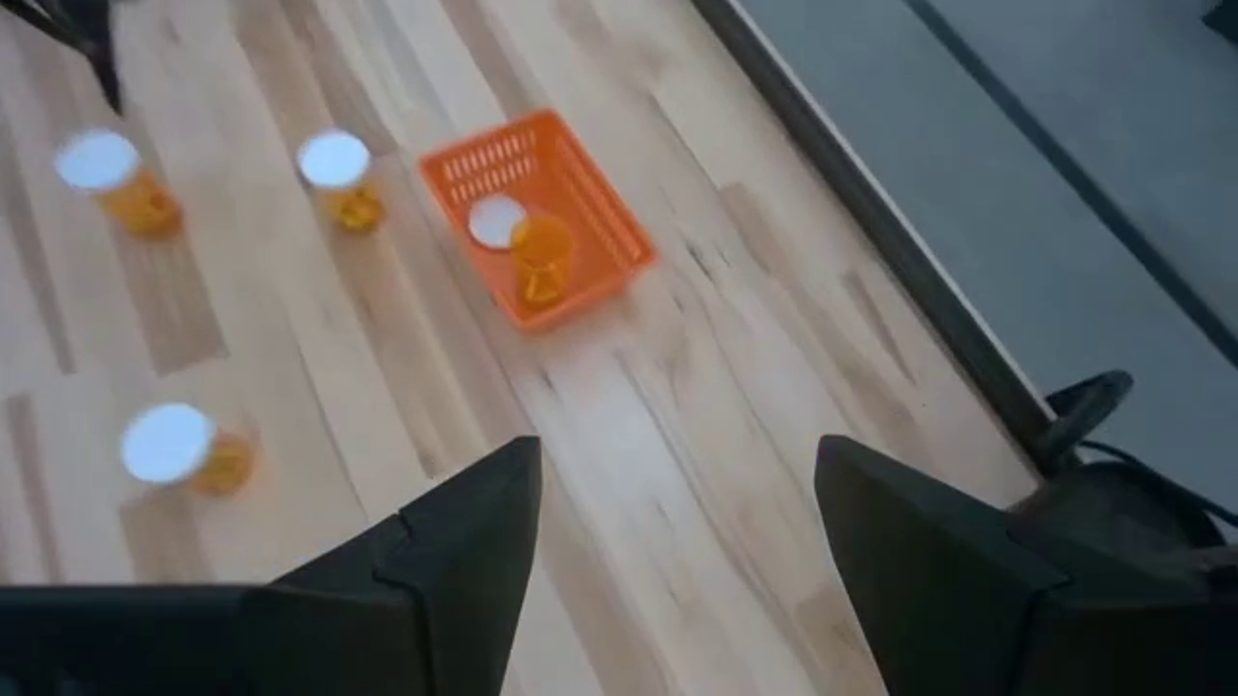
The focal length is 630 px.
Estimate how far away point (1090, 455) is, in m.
0.454
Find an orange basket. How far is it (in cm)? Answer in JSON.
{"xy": [527, 163], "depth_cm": 49.8}
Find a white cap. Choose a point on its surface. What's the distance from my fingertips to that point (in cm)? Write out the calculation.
Where the fingertips would meet: at (682, 458), depth ≈ 10.9 cm
White cap: at (169, 434), depth ≈ 34.6 cm
Forward = object depth − fingertip depth = 34.6 − 10.9 = 23.7 cm
Right of the fingertips ≈ -26.3 cm
Down from the fingertips ≈ 2.7 cm
Total distance = √(forward² + right² + down²) = √(23.7² + (-26.3)² + 2.7²) = 35.5 cm
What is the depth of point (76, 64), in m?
0.508
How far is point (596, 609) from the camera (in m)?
0.397
